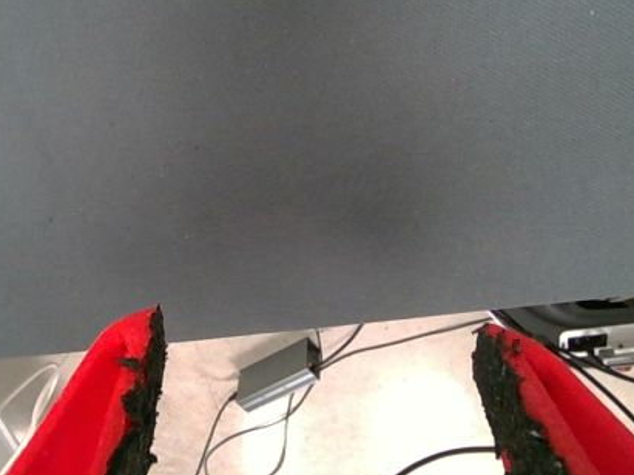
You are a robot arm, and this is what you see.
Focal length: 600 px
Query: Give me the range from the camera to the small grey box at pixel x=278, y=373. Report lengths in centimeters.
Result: 151.9 cm
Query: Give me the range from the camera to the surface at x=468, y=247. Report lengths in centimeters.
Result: 21.9 cm
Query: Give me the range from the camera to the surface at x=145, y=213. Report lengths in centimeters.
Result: 20.8 cm
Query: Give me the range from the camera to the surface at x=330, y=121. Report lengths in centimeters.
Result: 19.1 cm
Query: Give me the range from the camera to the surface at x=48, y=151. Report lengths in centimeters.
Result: 19.4 cm
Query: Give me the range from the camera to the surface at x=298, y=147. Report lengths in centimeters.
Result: 19.6 cm
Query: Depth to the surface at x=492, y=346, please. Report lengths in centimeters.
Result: 9.5 cm
